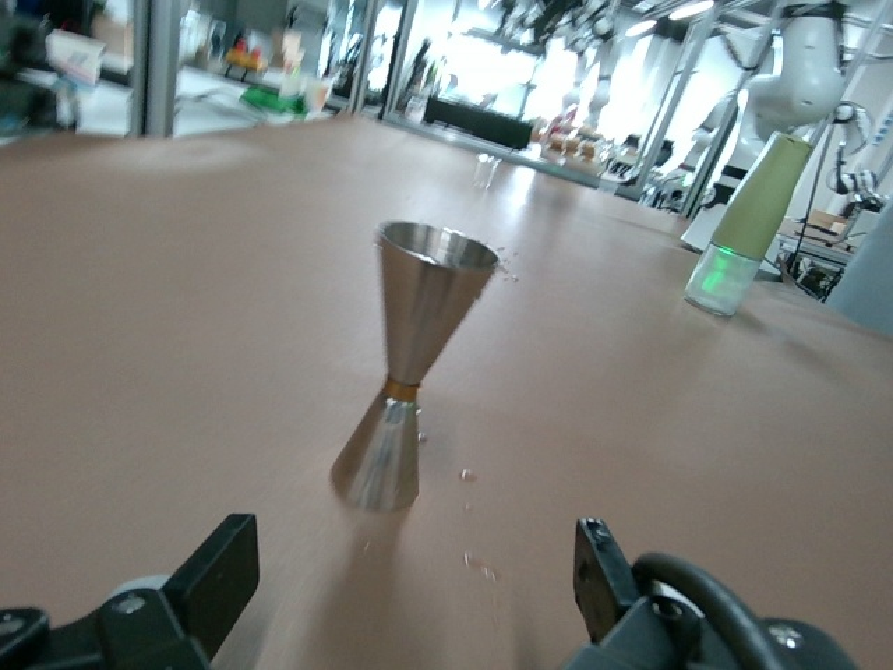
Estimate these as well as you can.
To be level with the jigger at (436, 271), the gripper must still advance 2.9 cm.
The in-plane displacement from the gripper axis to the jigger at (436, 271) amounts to 0.5 cm right and 8.4 cm up.
